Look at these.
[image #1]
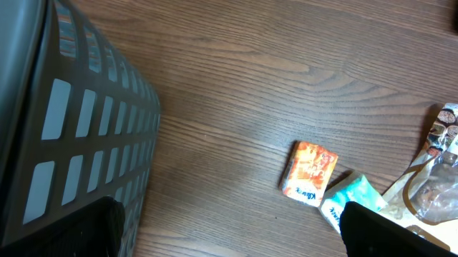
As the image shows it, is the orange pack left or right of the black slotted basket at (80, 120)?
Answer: Right.
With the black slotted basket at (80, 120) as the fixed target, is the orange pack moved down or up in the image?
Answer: Up.
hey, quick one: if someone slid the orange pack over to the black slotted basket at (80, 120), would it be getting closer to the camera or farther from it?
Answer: Closer.
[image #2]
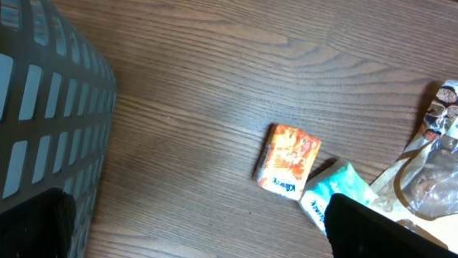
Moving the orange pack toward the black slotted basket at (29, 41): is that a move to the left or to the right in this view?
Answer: Left.
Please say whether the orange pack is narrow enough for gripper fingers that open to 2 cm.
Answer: No.
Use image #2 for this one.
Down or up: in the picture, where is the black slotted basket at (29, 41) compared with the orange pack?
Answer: Up.
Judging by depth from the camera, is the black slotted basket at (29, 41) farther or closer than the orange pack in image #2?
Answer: Closer.
